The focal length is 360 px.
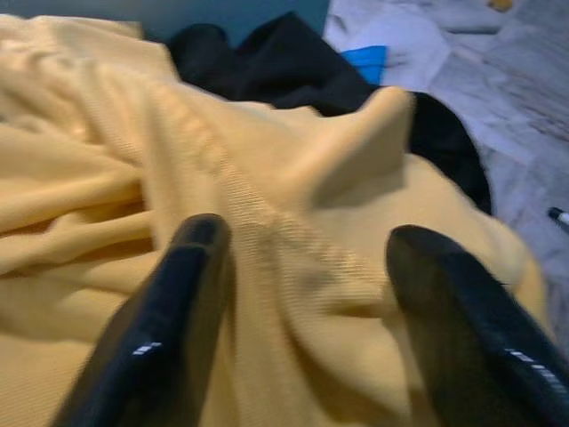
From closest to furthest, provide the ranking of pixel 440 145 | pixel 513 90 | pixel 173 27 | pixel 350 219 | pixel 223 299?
pixel 223 299
pixel 350 219
pixel 440 145
pixel 173 27
pixel 513 90

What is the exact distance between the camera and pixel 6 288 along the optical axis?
0.358 feet

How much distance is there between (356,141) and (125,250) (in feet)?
0.273

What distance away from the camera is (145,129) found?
0.119 m

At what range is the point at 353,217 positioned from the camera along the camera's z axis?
120 mm

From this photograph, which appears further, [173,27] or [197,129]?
[173,27]

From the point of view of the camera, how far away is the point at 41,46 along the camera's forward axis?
0.525ft

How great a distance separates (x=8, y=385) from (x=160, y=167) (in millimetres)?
71

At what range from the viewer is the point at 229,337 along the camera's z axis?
0.093 m

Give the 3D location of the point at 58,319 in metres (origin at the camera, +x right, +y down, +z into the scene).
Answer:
(-0.070, 0.032, 0.109)

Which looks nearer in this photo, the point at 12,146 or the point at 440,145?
the point at 12,146

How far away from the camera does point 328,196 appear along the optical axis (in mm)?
117

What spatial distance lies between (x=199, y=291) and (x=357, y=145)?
76 millimetres

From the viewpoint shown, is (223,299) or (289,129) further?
(289,129)

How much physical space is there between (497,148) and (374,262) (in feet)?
3.362

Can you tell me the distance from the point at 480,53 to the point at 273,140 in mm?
1271

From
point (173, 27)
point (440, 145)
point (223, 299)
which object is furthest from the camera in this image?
point (173, 27)

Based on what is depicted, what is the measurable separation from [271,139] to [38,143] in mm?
82

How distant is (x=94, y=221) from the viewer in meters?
0.117

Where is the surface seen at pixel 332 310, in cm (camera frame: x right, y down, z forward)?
(1.2, 2.7, 9.8)

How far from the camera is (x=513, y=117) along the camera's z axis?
39.88 inches

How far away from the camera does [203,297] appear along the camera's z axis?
0.069 metres

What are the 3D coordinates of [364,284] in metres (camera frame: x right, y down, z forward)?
(0.022, 0.020, 0.101)
